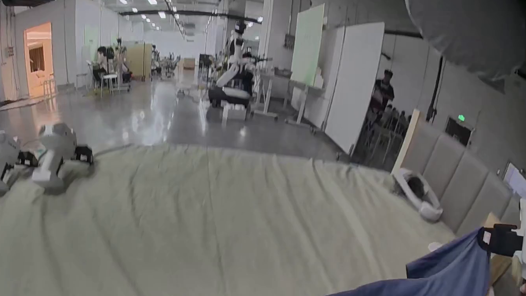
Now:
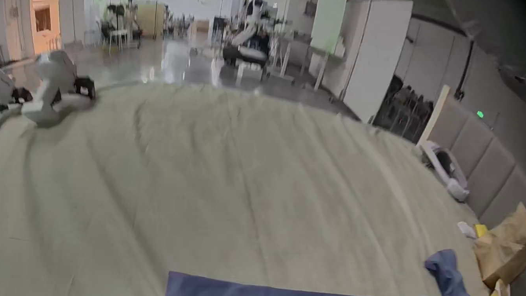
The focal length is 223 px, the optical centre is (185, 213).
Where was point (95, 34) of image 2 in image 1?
[86, 76]
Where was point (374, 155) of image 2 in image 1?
[341, 198]
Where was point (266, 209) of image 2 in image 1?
[233, 267]
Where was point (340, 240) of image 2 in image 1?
[293, 286]
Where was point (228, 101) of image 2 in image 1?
[209, 163]
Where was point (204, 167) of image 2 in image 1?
[186, 235]
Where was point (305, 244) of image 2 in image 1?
[262, 292]
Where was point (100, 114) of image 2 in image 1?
[99, 182]
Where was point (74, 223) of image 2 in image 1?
[91, 284]
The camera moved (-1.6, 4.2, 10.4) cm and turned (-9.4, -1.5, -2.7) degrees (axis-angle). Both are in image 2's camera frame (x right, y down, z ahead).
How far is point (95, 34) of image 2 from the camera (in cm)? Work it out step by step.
Same point in image 1: (86, 76)
Lens distortion: too large to triangulate
Estimated depth ≈ 421.3 cm
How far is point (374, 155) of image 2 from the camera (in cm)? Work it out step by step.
Same point in image 1: (341, 198)
Lens distortion: too large to triangulate
Estimated depth ≈ 45.7 cm
